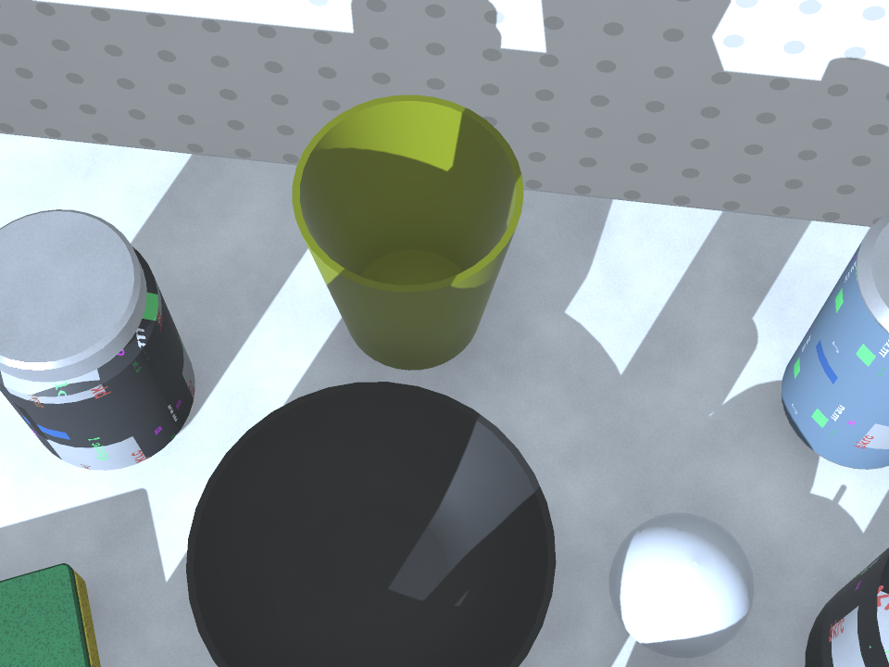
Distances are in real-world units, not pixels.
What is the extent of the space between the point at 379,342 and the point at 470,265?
65 millimetres

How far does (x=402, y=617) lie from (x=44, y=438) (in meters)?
0.166

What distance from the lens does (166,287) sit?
0.591m

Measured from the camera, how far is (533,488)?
0.506 meters

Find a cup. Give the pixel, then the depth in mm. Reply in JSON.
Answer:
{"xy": [408, 222], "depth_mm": 578}

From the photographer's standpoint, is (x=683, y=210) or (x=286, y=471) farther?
(x=683, y=210)

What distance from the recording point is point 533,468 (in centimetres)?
55.3

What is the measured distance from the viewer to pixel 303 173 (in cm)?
49.8

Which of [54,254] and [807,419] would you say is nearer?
[54,254]

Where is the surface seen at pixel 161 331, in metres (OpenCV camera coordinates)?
(-0.111, -0.001, 0.495)

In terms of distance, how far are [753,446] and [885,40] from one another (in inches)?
11.16

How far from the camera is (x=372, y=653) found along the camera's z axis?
0.514 metres

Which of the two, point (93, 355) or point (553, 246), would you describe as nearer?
point (93, 355)

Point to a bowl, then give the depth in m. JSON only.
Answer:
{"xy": [371, 537], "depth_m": 0.535}

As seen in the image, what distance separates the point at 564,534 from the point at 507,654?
2.79 inches

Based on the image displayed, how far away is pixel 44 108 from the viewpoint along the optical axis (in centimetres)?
87.4

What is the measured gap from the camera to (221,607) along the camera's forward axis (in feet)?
1.635

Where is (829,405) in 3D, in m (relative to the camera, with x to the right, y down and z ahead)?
(0.158, 0.029, 0.516)

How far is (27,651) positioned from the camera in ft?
1.614
